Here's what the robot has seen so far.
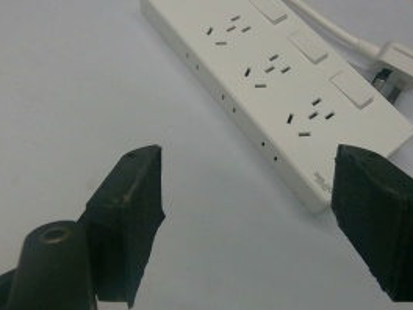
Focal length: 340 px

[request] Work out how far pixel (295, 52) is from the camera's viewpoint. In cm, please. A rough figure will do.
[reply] Approximately 24 centimetres
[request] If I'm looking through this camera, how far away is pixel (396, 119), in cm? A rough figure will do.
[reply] Approximately 22 centimetres
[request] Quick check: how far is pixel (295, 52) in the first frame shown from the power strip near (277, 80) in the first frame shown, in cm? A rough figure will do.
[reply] Approximately 3 centimetres
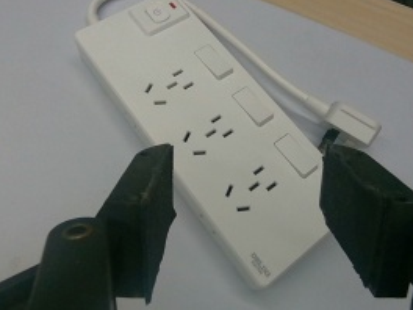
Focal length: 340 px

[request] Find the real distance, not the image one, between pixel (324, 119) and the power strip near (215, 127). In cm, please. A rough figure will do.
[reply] Approximately 8 centimetres
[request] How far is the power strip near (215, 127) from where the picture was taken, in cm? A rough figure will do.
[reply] Approximately 22 centimetres
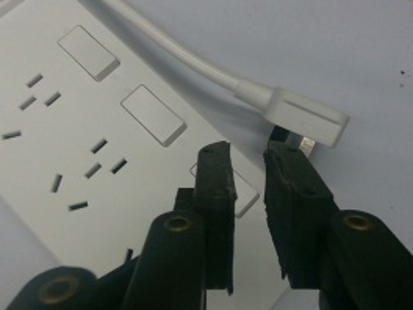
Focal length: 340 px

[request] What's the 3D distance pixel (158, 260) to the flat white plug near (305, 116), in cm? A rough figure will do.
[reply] Approximately 11 centimetres
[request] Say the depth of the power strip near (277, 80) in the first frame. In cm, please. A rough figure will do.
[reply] Approximately 23 centimetres
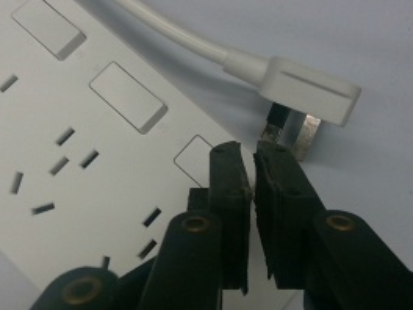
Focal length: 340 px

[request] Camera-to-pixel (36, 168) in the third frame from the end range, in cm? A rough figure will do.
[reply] Approximately 23 centimetres
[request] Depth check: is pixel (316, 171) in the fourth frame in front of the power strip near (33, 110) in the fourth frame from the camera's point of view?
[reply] No
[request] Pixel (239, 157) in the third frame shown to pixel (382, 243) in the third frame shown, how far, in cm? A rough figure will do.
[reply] Approximately 9 centimetres
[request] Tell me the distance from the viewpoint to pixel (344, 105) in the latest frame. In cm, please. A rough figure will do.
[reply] Approximately 12 centimetres
